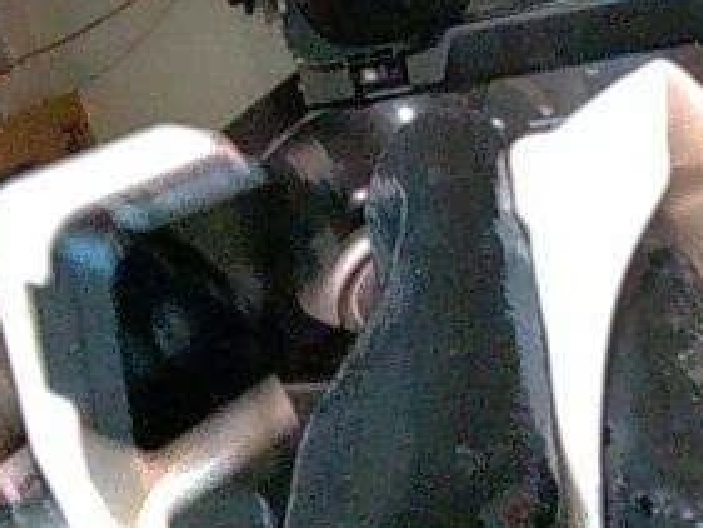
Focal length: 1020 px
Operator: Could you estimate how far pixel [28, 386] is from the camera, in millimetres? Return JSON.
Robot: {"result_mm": 175}
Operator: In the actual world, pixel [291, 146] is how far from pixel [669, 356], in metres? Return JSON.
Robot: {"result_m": 0.775}
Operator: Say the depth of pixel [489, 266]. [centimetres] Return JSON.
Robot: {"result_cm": 7.0}
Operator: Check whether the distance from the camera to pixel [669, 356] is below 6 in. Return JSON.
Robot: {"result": true}
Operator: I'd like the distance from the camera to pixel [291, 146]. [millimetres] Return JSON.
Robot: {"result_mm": 830}
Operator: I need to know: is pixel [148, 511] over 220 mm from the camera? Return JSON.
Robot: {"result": false}
